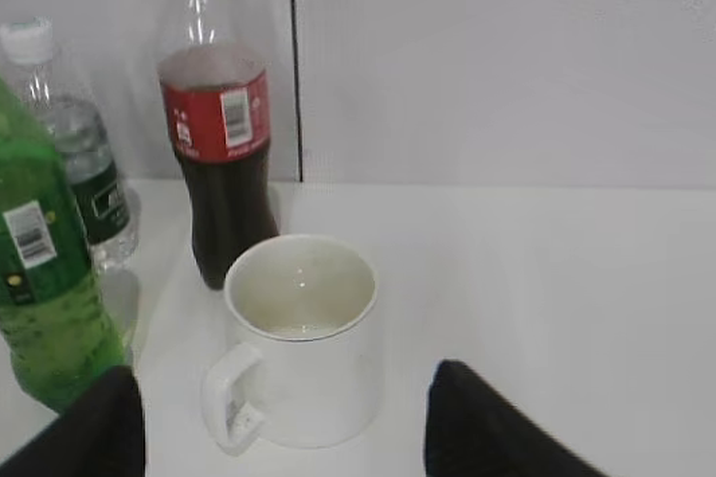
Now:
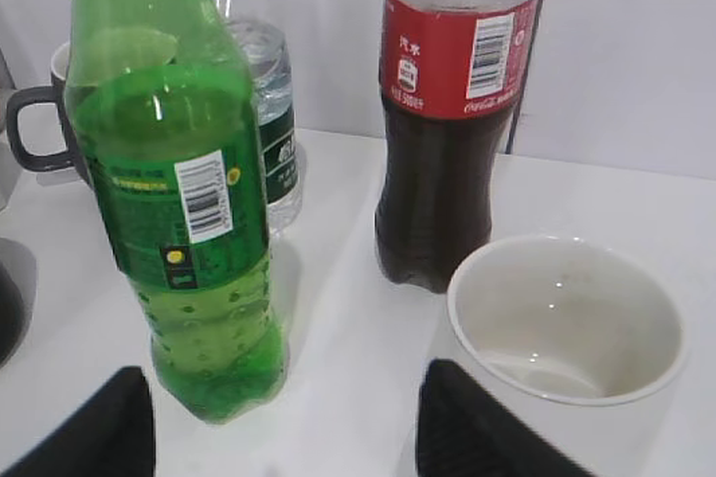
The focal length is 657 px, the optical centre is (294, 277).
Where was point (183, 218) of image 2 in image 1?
[16, 251]
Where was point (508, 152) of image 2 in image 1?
[301, 179]
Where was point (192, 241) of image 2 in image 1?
[26, 267]
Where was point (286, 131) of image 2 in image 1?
[112, 181]
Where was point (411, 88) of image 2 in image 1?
[188, 143]
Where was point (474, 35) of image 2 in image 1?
[221, 104]
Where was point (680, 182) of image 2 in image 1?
[423, 190]
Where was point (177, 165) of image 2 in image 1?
[6, 214]
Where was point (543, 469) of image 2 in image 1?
on the gripper
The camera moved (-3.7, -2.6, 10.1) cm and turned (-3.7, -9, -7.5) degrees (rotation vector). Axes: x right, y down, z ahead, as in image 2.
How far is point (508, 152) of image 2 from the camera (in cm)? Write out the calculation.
In image 1: (301, 179)
Lens distortion: small
Corrected for the turn = (301, 179) rotated by (3.7, 9, 7.5) degrees = (422, 142)
Parallax in x = 422 − 508 = -86 px
Pixels from centre = 422 − 294 = 128 px
Depth = (focal length × move right − pixels from centre × move ahead) / parallax = (657 × (-3.7) − 128 × 10.1) / (-86) = (-2430.9 − 1292.8) / (-86) = -3723.7 / (-86) = 43.3 cm
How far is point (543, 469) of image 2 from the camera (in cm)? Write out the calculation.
In image 1: it moves with the camera, so can't triangulate
Depth by eye ≈ 8.3 cm
